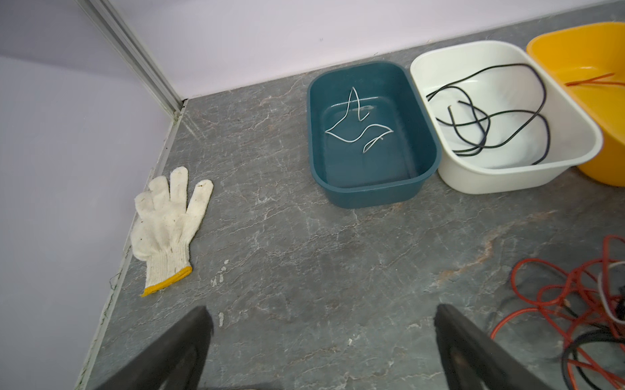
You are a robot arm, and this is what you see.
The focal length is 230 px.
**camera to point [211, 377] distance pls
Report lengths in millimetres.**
260 millimetres, roughly.

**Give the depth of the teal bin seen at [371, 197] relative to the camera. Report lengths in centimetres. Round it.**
The teal bin seen at [371, 197] sits about 28 centimetres away.

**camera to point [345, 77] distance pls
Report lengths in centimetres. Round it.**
40 centimetres from the camera.

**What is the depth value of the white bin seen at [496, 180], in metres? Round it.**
About 0.26 metres.

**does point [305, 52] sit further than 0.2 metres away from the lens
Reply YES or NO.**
YES

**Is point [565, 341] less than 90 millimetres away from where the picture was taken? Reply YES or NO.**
NO

